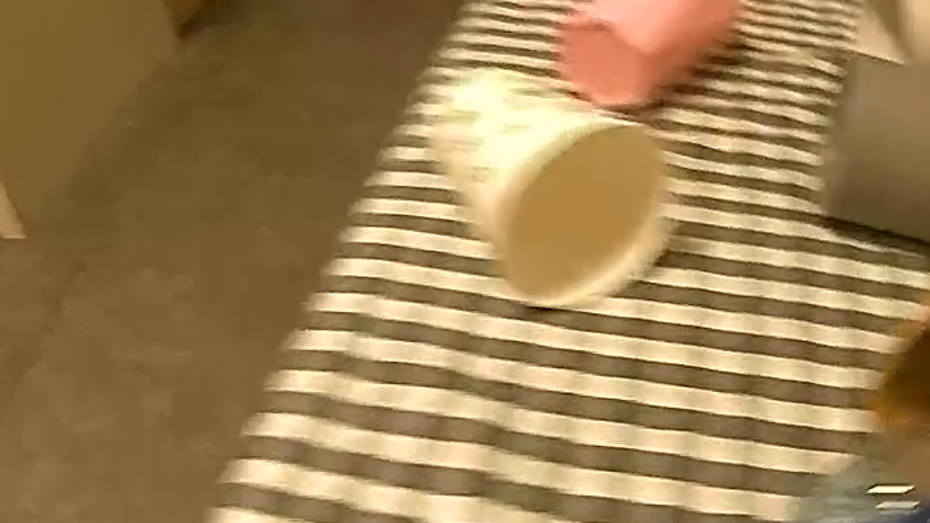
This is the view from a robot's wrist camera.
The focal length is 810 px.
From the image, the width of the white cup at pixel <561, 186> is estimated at 6.3 centimetres.
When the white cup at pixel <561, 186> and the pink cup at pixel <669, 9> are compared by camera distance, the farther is the pink cup.
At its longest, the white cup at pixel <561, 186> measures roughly 9.0 centimetres.
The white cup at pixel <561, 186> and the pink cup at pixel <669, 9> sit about 15.1 centimetres from each other.
